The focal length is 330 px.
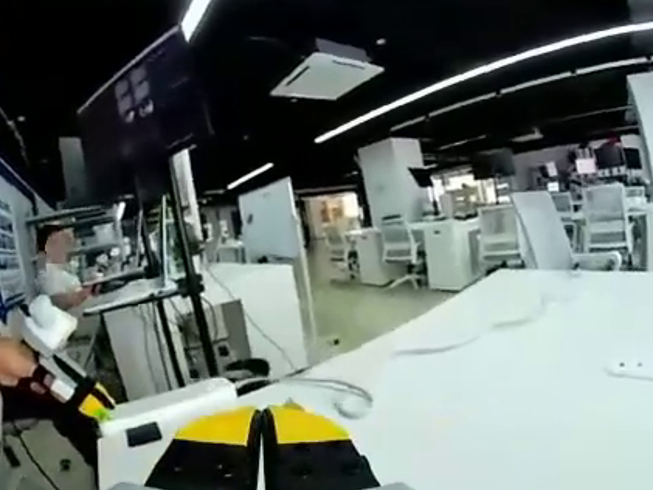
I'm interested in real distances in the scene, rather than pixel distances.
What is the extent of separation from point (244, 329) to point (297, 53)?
2.58 meters

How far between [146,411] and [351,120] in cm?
497.6

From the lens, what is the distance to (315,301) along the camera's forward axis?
409.8 centimetres

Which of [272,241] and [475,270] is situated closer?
[272,241]

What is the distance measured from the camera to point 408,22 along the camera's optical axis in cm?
267.8

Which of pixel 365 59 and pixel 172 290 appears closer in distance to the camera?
pixel 172 290

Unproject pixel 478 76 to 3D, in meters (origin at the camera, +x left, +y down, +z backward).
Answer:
(-2.361, -2.443, -4.002)

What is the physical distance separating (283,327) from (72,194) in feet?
4.85

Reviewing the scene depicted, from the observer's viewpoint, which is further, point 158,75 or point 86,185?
point 86,185

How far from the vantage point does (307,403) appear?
1.374ft

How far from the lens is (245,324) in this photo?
1876mm

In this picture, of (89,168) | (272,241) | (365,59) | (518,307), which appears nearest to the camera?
(518,307)

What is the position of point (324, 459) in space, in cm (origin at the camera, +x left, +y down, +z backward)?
(-0.2, 5.2, -6.7)

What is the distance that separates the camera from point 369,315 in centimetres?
319.8

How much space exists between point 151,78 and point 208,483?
0.98 metres

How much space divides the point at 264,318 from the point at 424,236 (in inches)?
94.09

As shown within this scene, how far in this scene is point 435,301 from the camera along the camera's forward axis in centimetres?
331.5

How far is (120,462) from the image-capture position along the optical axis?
0.27 m

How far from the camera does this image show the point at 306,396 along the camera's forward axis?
0.44 metres

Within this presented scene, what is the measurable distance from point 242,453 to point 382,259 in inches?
167.07

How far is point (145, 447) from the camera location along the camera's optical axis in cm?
31.2

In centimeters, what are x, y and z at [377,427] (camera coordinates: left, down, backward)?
(-7.0, 21.5, -34.7)

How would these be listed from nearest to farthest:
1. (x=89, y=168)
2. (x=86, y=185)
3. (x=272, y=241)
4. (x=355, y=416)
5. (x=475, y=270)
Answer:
1. (x=355, y=416)
2. (x=89, y=168)
3. (x=86, y=185)
4. (x=272, y=241)
5. (x=475, y=270)
